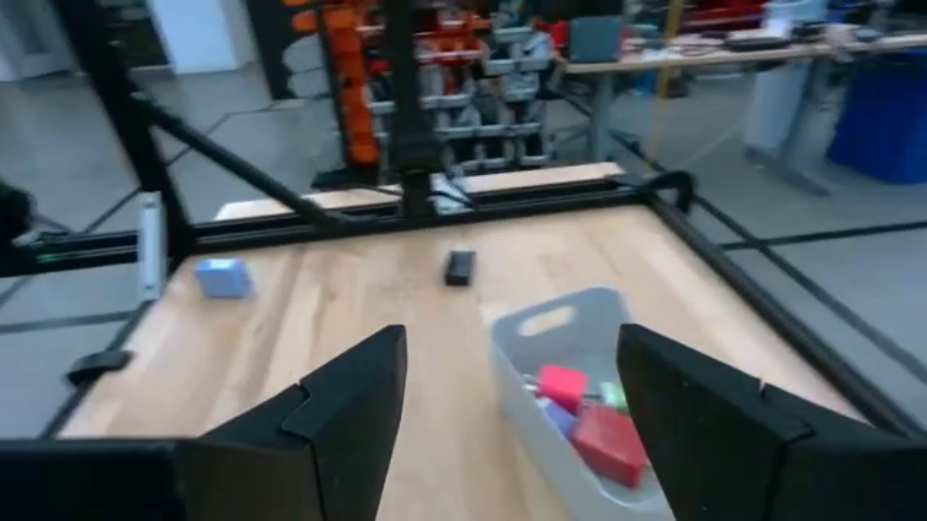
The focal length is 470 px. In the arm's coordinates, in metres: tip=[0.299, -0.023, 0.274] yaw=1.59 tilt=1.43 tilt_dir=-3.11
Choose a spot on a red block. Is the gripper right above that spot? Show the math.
Red block: at (561, 382)
Going straight down, the gripper lands: below the image
Gap right in the image: about 0.055 m
Gap up in the image: about 0.223 m
Image right, in the arm's axes = (cos(yaw), sin(yaw)) = (cos(1.59), sin(1.59)) = (-0.019, 1.000)
Image up, in the arm's axes = (-sin(yaw), cos(yaw)) = (-1.000, -0.019)
Move = gap right * image right + gap up * image up = 0.055 * (-0.019, 1.000) + 0.223 * (-1.000, -0.019) = (-0.224, 0.051) m
Target = tip + move = (0.299, -0.023) + (-0.224, 0.051) = (0.075, 0.028) m
Length of the move = sqrt((-0.224)^2 + 0.051^2) = 0.230 m
Lined up (within 0.02 m)? 0.230 >= 0.02, so no
